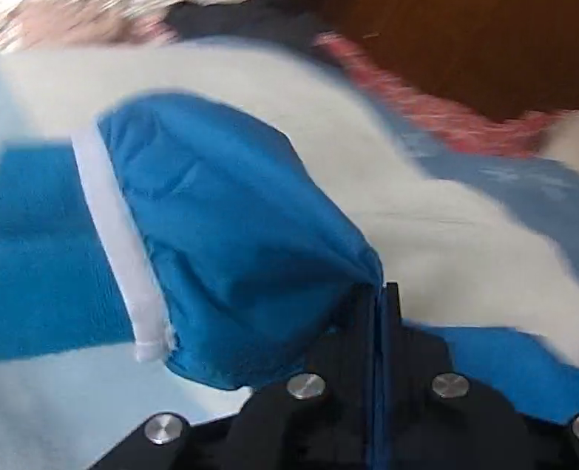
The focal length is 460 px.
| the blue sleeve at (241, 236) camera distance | 0.114 m |
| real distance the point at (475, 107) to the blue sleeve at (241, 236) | 2.160 m |
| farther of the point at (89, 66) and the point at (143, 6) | the point at (143, 6) |
